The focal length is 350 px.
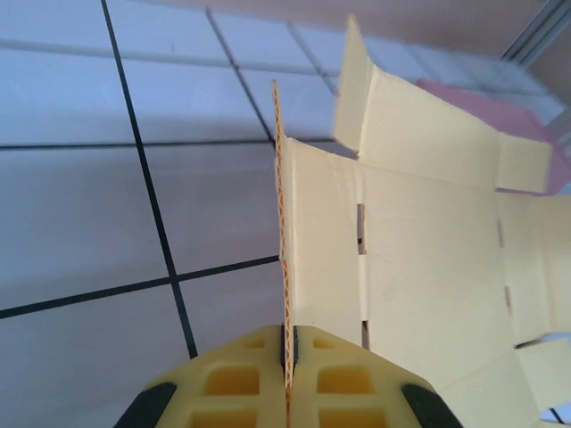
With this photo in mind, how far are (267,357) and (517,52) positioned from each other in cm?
83.0

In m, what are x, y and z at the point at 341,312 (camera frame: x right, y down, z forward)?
(0.020, 0.034, 0.124)

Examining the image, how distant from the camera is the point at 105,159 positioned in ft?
0.71

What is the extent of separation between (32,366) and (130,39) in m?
0.26

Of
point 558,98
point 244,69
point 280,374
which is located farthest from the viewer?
point 558,98

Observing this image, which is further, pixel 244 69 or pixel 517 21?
pixel 517 21

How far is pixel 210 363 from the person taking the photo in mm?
70

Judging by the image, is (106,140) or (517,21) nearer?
(106,140)

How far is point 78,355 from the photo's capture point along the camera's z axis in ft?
0.50

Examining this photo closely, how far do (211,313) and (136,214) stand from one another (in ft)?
0.24

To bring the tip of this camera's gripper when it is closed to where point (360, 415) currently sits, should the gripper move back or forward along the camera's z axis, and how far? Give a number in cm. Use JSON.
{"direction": "back", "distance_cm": 3.6}

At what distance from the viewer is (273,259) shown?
21.5 cm

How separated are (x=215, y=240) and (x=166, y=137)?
8.7 cm

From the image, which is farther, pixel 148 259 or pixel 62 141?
pixel 62 141

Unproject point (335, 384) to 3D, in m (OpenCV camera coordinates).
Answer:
(0.010, 0.034, 0.071)

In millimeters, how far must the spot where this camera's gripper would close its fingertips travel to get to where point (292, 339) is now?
18

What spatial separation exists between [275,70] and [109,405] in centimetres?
30.6

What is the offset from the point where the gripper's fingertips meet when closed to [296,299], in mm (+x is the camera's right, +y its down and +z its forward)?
(3, -8, 16)

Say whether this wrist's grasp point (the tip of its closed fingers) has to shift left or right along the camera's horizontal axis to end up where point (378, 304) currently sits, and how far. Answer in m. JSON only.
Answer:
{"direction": "right", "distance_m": 0.036}

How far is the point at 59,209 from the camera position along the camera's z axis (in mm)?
187

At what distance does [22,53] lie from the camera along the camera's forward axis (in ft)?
0.81

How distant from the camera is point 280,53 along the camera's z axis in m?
0.37

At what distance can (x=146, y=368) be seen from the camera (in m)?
0.16

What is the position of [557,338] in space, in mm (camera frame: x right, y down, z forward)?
(172, 77, 220)

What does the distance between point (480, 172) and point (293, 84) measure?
204mm

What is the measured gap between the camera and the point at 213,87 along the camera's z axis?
29.7cm

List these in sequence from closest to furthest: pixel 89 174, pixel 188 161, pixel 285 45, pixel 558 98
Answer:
pixel 89 174 → pixel 188 161 → pixel 285 45 → pixel 558 98
